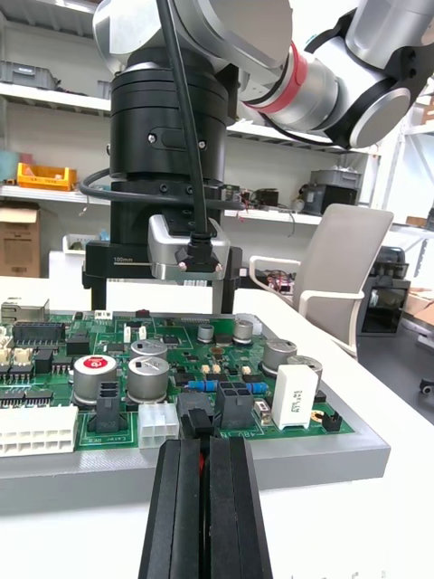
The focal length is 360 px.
The width of the white block is 17 mm.
Physically, the white block is about 29 mm in length.
The distance from the camera to the white connector is 139 mm.
